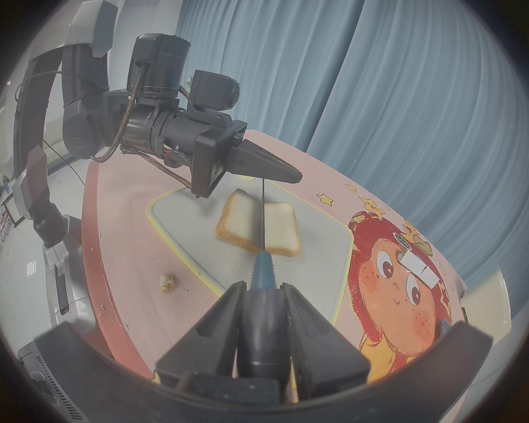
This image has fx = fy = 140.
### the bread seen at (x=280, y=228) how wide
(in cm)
3.8 cm

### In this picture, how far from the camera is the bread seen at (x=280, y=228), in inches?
6.4 in

